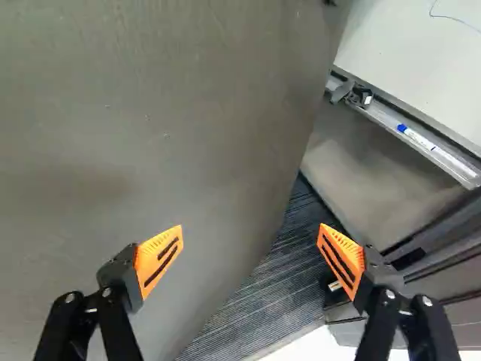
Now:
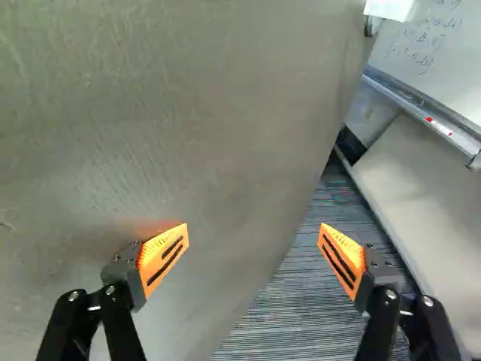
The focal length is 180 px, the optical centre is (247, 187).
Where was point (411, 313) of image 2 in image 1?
on the gripper
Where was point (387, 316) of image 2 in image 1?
on the gripper
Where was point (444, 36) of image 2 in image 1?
out of view
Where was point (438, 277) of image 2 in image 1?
[343, 200]
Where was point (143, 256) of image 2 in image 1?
moved
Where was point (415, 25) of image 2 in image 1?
out of view
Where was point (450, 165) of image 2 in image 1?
[335, 108]
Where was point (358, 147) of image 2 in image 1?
hidden
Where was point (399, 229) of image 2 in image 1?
[314, 171]
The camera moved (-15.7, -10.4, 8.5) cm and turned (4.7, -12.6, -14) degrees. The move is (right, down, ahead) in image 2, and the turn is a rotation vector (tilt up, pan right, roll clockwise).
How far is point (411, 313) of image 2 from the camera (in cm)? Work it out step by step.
Same point in image 1: it moves with the camera, so can't triangulate
Depth ≈ 9.8 cm
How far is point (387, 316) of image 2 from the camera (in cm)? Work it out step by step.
Same point in image 1: it moves with the camera, so can't triangulate
Depth ≈ 9.0 cm
